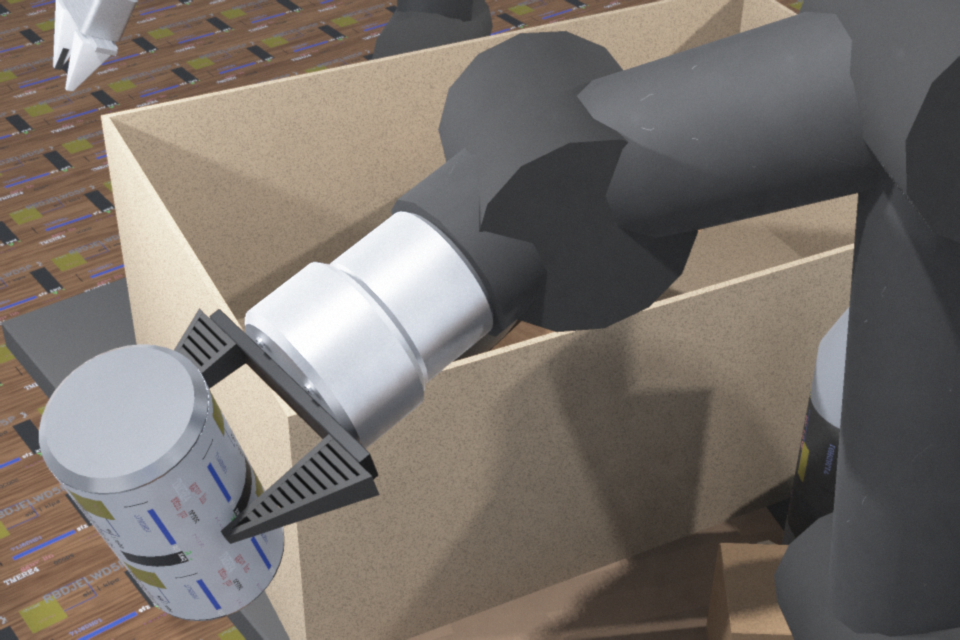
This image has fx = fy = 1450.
the can at (x=160, y=479) depth (from camera):
534 millimetres
farthest of the surface at (x=330, y=205) and the surface at (x=709, y=145):
the surface at (x=330, y=205)
nearer of the box at (x=746, y=594) and the surface at (x=100, y=539):
the box at (x=746, y=594)
distance camera to the surface at (x=336, y=90):
1188 millimetres
